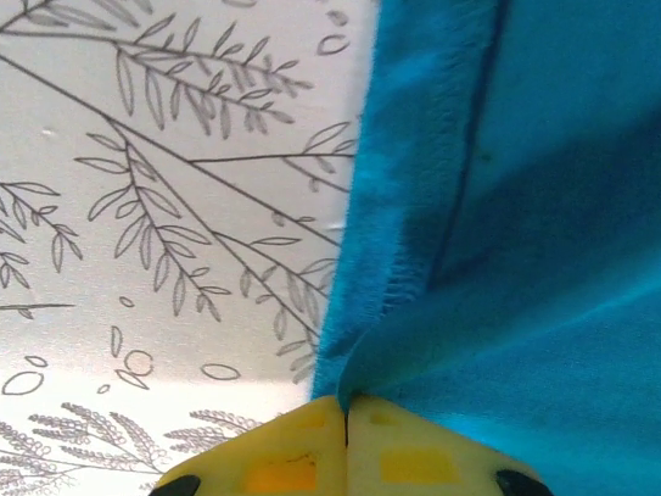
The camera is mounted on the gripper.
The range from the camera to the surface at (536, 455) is eleven centimetres.
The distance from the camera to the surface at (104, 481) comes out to eleven centimetres.
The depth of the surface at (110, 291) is nine centimetres.
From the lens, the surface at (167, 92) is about eight centimetres away.
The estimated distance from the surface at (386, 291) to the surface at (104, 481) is eight centimetres.
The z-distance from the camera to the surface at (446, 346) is ten centimetres.
